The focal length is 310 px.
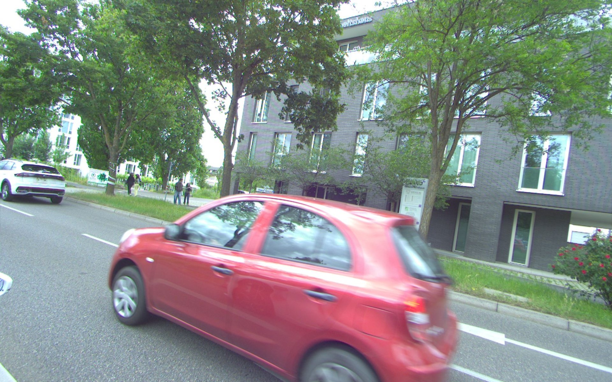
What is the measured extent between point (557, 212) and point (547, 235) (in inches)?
44.9

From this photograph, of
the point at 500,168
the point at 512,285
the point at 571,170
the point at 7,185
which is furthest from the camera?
the point at 500,168

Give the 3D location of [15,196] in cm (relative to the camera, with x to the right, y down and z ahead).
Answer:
(-1028, -10, 1109)

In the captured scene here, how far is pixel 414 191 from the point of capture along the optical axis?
44.0ft

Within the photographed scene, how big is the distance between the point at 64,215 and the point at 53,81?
10060mm

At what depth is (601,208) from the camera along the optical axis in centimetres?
1296

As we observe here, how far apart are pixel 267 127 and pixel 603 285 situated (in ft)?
71.3

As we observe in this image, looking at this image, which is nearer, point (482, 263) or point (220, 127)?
point (482, 263)

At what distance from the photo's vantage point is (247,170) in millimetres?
20685

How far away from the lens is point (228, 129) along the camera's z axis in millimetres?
11772

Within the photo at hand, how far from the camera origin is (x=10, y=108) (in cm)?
2390

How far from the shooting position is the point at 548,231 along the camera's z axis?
15.0m

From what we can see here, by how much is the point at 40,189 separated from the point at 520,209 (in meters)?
20.8

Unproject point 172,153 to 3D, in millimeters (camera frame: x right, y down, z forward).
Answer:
(-15670, -5142, 36618)

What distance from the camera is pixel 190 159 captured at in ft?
114

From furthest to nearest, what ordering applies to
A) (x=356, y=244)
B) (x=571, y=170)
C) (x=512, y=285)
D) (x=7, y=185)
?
(x=571, y=170)
(x=7, y=185)
(x=512, y=285)
(x=356, y=244)

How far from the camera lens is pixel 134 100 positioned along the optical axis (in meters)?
17.7

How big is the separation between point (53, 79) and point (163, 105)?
567 centimetres

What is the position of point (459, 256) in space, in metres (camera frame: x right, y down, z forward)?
(0.99, 0.36, 2.06)

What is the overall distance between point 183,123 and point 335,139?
66.2ft

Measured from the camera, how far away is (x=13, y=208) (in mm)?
10186

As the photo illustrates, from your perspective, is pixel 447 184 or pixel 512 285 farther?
pixel 447 184
